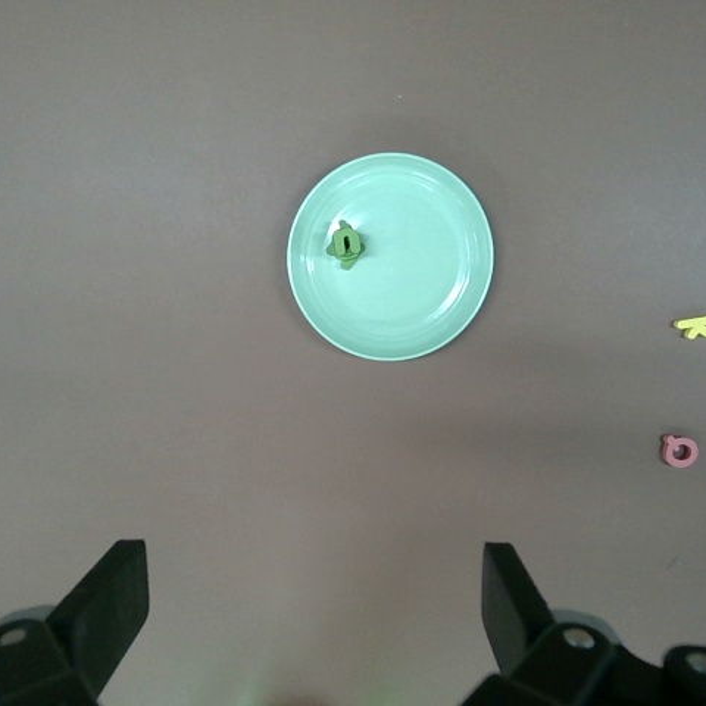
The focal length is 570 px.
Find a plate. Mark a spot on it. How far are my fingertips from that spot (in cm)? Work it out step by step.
Where the fingertips would meet: at (314, 574), depth ≈ 16.4 cm
Plate: at (418, 287), depth ≈ 57.8 cm
Ahead = object depth - fingertip depth = 57.8 - 16.4 = 41.4 cm
Right of the fingertips ≈ 7.9 cm
Down from the fingertips ≈ -13.5 cm
Straight-line distance = √(ahead² + right² + down²) = √(41.4² + 7.9² + (-13.5)²) = 44.3 cm
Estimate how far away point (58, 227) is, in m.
0.594
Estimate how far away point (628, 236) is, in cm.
56.1
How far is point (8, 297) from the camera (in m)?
0.610
